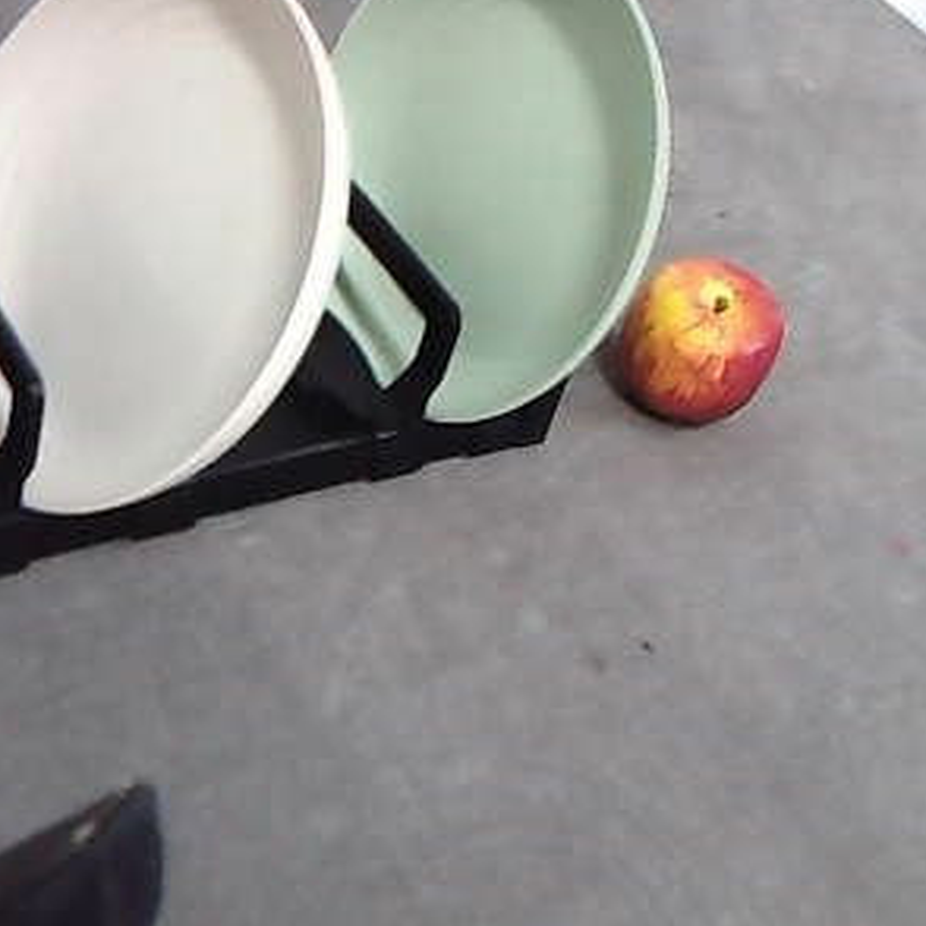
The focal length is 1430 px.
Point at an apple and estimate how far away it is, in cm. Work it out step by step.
Pixel: (703, 325)
Edge pixels: (661, 414), (736, 265)
Size in the image = sqrt((736 - 661)^2 + (414 - 265)^2) = 167 px
Real size: about 7.6 cm
Depth = focal length * real size / size in the image = 1430 * 7.6 / 167 = 65.1 cm
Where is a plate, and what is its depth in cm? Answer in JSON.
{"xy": [143, 168], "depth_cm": 51.5}
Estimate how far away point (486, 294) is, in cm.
59.4
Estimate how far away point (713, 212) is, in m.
0.82
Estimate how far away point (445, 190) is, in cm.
61.2
